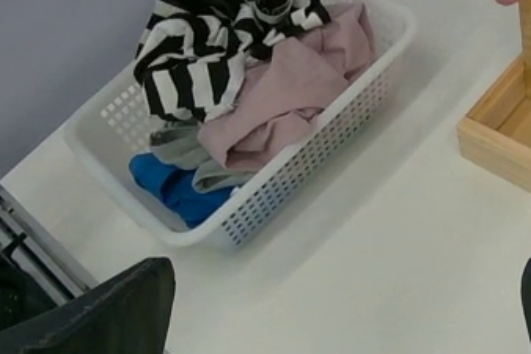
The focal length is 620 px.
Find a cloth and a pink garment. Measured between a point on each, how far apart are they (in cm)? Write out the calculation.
Cloth: pixel (195, 57), depth ≈ 60.4 cm
Pink garment: pixel (313, 65), depth ≈ 59.7 cm
Gap across the image ≈ 11.7 cm
Depth gap = 60.4 - 59.7 = 0.7 cm
Total distance = √(gap across the image² + depth gap²) = √(11.7² + 0.7²) = 11.7 cm
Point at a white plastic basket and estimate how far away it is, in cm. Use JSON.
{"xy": [107, 131], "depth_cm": 71.3}
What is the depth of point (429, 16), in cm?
78.7
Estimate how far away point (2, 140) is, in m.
0.852
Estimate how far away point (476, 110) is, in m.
0.618
